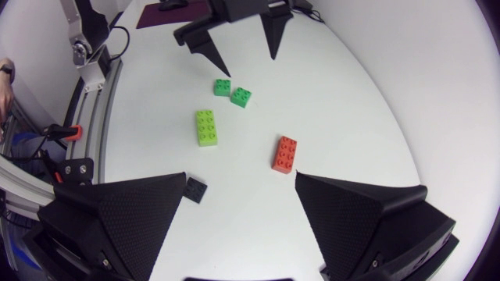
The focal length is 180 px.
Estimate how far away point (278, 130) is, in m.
0.353
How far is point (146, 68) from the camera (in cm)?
37.1
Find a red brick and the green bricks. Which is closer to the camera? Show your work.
Red brick: at (285, 153), depth ≈ 30.8 cm
Green bricks: at (223, 87), depth ≈ 35.7 cm
Depths: 30.8 < 35.7
Closer: red brick
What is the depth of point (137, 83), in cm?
34.4
